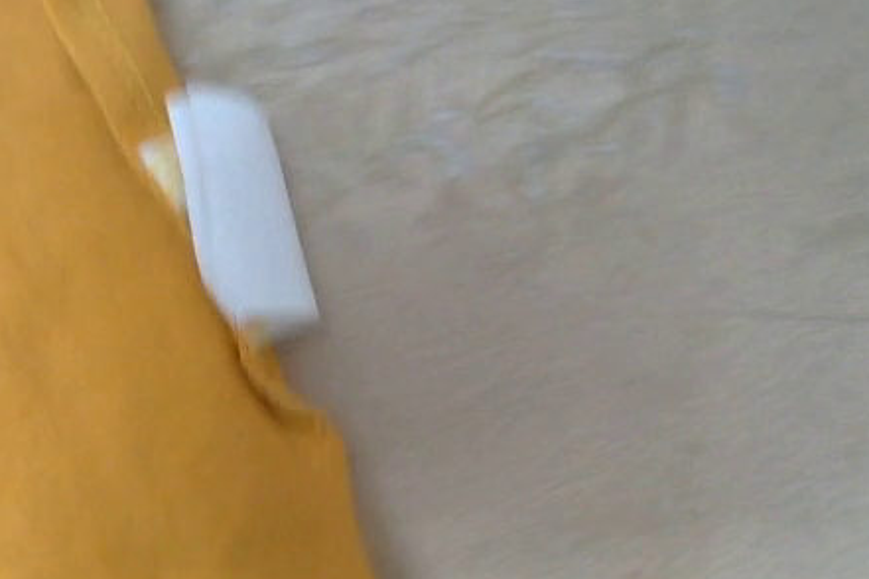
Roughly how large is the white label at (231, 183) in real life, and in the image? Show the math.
Physical span ≈ 3.7 cm
Edges: (207, 86), (270, 337)
Span in pixels = √((270 - 207)² + (337 - 86)²) = 259 px
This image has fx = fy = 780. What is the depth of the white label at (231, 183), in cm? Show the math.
Depth = focal length × physical span / span in pixels = 780 × 3.7 / 259 = 11.1 cm
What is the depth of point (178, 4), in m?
0.112
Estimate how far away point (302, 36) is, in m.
0.112
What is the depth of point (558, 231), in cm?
11.3
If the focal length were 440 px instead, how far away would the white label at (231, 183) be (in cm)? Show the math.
Depth = focal length × physical span / span in pixels = 440 × 3.7 / 259 = 6.3 cm
